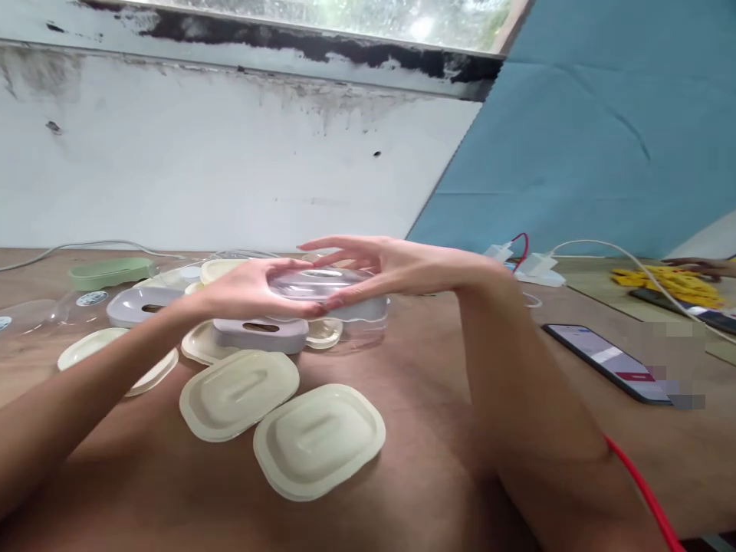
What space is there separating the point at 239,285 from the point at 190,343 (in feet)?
0.589

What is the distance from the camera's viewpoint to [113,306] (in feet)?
0.815

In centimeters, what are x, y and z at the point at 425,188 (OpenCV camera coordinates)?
(11.7, -25.8, 61.6)

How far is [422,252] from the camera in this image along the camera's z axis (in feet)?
0.757

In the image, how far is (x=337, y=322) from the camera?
380 millimetres

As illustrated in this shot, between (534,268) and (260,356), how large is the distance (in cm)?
69.9

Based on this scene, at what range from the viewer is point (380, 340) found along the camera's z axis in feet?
1.355

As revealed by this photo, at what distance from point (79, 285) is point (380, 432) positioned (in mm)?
517

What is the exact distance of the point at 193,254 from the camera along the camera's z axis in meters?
0.437

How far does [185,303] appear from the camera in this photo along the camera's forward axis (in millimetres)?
172

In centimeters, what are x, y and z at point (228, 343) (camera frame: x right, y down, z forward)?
(-17.5, 11.8, 27.5)

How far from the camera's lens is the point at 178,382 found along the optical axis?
0.241 meters

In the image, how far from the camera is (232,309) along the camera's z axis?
0.189 metres

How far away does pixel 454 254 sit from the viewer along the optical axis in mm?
229

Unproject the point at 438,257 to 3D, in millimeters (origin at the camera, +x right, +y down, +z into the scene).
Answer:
(52, -19, 226)

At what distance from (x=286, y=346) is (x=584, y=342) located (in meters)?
0.508
